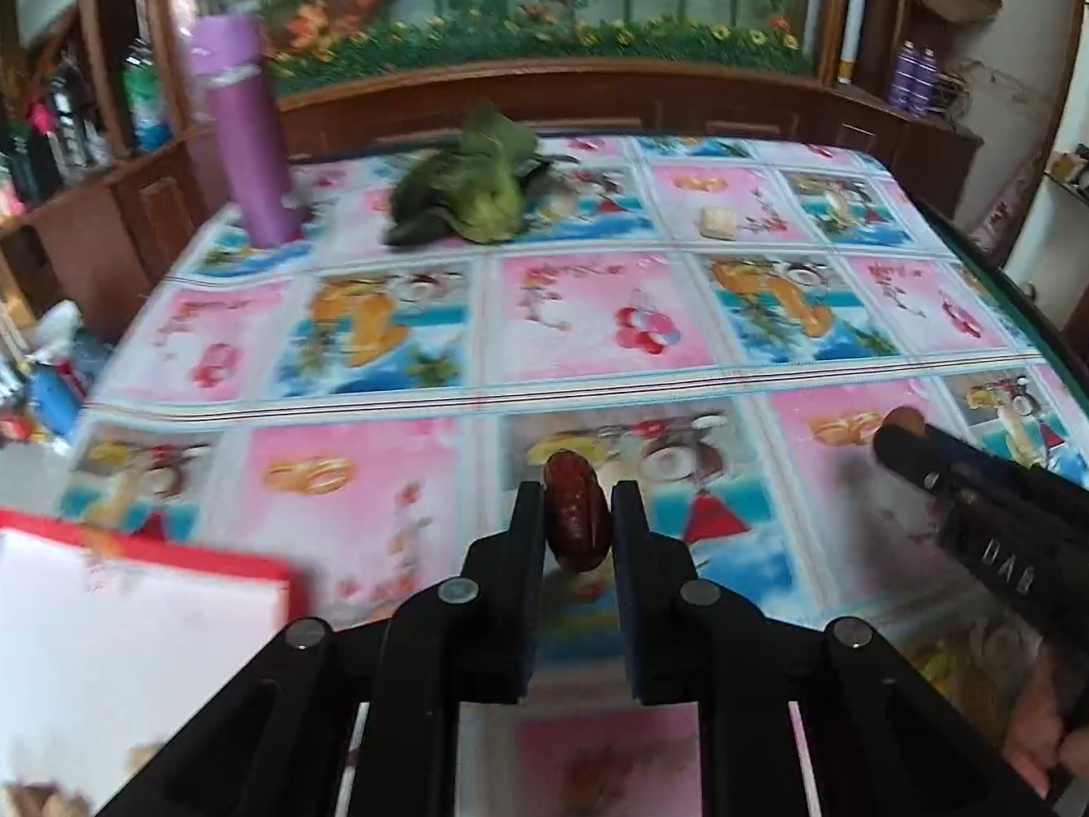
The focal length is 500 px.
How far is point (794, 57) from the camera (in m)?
1.097
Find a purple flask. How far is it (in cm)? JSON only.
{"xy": [243, 130], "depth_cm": 31.0}
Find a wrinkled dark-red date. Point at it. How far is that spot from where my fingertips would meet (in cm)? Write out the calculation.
Where the fingertips would meet: pixel (573, 502), depth ~ 13.1 cm
Wrinkled dark-red date: pixel (575, 509), depth ~ 11.6 cm
Forward = object depth - fingertip depth = 11.6 - 13.1 = -1.5 cm
Right of the fingertips ~ 0.1 cm
Down from the fingertips ~ -0.2 cm
Distance = sqrt(forward**2 + right**2 + down**2) = sqrt((-1.5)**2 + 0.1**2 + (-0.2)**2) = 1.5 cm
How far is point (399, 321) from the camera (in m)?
0.307
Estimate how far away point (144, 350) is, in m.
0.273
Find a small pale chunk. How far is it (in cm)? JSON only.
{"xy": [719, 220], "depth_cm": 37.7}
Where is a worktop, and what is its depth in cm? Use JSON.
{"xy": [595, 317], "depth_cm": 31.0}
